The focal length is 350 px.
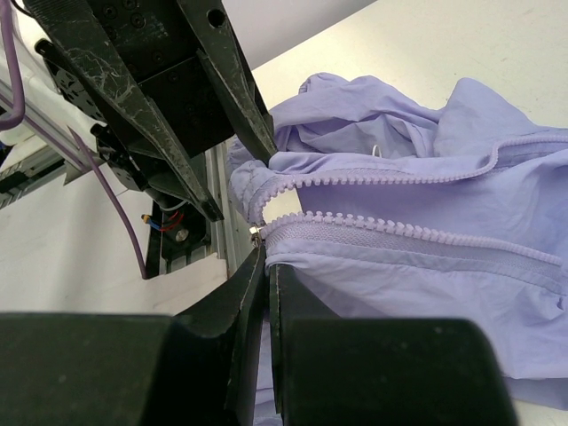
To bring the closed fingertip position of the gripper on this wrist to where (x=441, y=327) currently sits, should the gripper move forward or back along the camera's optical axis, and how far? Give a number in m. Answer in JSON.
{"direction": "back", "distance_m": 0.115}

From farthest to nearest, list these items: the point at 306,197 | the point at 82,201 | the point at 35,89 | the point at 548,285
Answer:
the point at 82,201 → the point at 35,89 → the point at 548,285 → the point at 306,197

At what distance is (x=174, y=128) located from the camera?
19.9 centimetres

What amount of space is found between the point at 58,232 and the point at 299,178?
642 millimetres

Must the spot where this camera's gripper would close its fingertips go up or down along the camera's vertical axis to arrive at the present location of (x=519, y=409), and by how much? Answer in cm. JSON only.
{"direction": "down", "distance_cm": 10.3}

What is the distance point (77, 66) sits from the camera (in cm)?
14.9

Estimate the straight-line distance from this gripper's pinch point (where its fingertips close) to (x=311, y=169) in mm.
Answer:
45

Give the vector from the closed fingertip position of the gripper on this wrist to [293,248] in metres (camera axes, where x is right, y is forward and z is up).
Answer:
(0.010, -0.015, 0.005)

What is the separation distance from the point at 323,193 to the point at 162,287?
323 millimetres

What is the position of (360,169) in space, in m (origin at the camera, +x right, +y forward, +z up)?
(0.036, 0.165, 0.023)

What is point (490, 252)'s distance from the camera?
17.2 cm

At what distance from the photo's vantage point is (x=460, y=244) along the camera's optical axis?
163 millimetres

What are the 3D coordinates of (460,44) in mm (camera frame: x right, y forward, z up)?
(232, 453, 229)

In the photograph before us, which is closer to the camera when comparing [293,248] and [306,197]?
[293,248]

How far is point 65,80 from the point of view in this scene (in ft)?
0.96

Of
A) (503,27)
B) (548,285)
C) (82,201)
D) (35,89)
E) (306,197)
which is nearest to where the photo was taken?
(306,197)

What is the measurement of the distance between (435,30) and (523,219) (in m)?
0.41

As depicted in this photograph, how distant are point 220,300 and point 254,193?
2.75 inches

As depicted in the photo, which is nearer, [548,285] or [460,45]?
[548,285]

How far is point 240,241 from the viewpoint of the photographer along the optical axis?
424 millimetres

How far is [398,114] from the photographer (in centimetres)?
35.7

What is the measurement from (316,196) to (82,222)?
0.59 metres

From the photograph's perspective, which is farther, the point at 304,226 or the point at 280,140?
the point at 280,140

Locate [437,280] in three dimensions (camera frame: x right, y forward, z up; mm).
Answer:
(71, 162, -29)

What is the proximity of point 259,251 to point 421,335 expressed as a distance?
0.349 ft

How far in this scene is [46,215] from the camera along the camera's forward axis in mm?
701

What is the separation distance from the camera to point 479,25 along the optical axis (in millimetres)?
459
